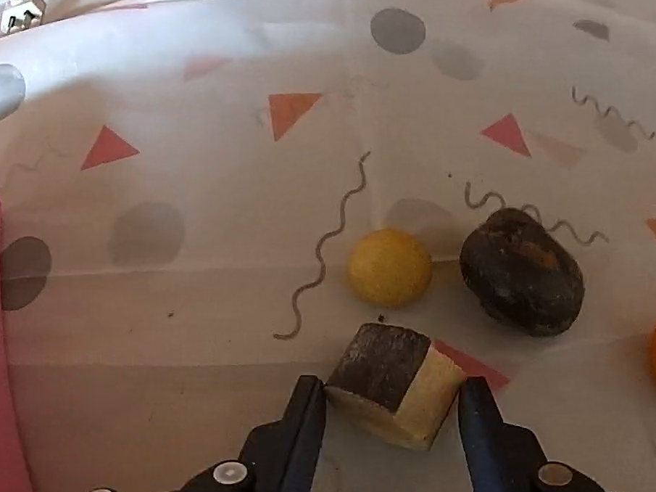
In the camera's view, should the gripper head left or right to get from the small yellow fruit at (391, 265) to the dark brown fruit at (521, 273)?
Right
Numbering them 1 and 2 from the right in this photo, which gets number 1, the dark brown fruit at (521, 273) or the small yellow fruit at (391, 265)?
The dark brown fruit
